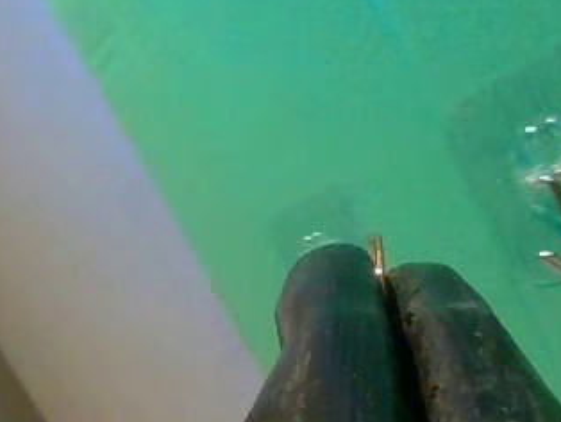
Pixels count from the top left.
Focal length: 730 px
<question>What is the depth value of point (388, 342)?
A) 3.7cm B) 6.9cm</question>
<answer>B</answer>
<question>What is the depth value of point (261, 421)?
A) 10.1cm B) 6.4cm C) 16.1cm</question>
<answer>B</answer>
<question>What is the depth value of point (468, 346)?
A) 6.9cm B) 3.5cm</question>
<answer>A</answer>
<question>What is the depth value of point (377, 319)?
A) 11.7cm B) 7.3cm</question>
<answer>B</answer>
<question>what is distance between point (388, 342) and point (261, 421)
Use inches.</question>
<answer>0.6in.</answer>
